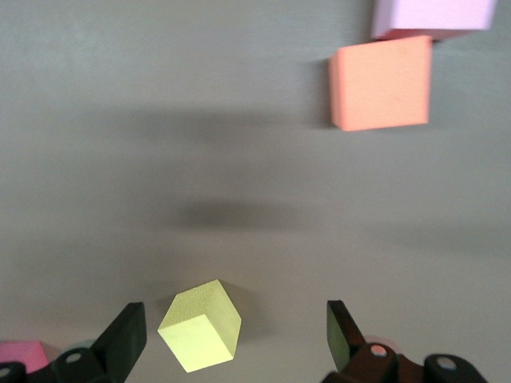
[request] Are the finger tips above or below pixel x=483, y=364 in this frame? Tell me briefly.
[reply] The finger tips appear above pixel x=483, y=364 in the frame.
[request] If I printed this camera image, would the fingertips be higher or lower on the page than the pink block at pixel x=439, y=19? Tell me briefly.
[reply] The fingertips are lower in the camera image.
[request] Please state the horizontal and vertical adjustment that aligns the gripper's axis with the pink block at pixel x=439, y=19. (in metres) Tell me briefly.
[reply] 0.135 m right and 0.171 m up.
